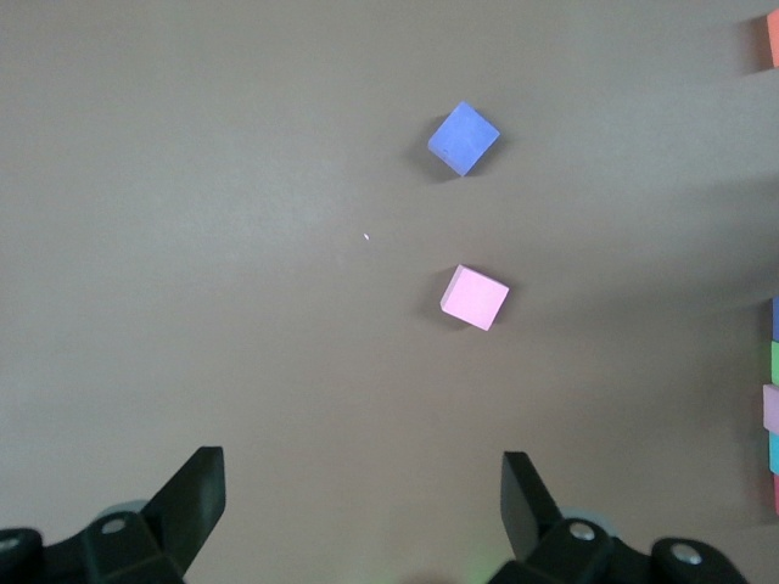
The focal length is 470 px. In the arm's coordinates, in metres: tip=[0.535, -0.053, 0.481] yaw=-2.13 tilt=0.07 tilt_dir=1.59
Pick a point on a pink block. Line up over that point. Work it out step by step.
Pink block: at (475, 297)
Going straight down, the gripper lands at: (406, 298)
Error right in the picture ≈ 0.087 m
Error up in the picture ≈ 0.007 m
Picture right, in the arm's axes = (cos(yaw), sin(yaw)) = (cos(-2.13), sin(-2.13)) = (-0.531, -0.848)
Picture up, in the arm's axes = (-sin(yaw), cos(yaw)) = (0.848, -0.531)
Move = error right × picture right + error up × picture up = 0.087 × (-0.531, -0.848) + 0.007 × (0.848, -0.531) = (-0.040, -0.077) m
Goal = tip + move = (0.535, -0.053) + (-0.040, -0.077) = (0.495, -0.130) m
Distance to move = √((-0.040)² + (-0.077)²) = 0.087 m
Lined up already (within 0.02 m)? 0.087 ≥ 0.02, so no
